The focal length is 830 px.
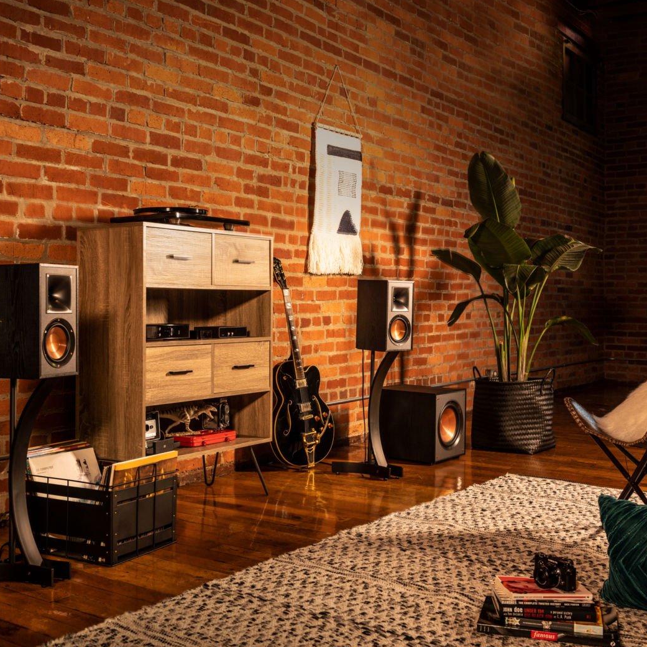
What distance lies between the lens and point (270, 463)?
4.47m

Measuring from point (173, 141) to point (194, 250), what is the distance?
833 mm

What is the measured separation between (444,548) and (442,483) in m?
1.15

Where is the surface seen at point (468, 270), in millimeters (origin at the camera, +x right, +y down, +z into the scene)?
(942, -346, 5413)

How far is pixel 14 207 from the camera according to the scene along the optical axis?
3205mm

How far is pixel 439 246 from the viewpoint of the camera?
20.1ft

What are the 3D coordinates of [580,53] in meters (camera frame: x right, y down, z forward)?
(2.62, -2.75, 8.52)

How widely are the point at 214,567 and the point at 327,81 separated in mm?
3150

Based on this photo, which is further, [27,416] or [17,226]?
[17,226]

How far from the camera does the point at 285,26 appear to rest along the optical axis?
4.59 meters

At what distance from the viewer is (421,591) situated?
2510mm

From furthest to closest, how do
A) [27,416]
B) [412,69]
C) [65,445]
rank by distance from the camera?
1. [412,69]
2. [65,445]
3. [27,416]

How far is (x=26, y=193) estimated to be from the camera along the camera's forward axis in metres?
3.25

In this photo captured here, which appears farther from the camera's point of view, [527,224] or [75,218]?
[527,224]

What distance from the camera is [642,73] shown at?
893 centimetres

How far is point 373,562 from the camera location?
279 cm

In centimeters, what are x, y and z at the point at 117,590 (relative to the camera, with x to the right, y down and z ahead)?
(-62, 81, 252)

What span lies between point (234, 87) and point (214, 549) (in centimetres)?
239

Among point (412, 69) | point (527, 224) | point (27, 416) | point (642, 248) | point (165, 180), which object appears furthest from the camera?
point (642, 248)

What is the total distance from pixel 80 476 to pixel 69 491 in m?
0.23

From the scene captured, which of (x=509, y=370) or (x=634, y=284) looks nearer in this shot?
(x=509, y=370)

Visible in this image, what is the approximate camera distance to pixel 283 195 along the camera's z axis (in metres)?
4.62

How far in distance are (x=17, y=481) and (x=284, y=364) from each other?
1907 mm
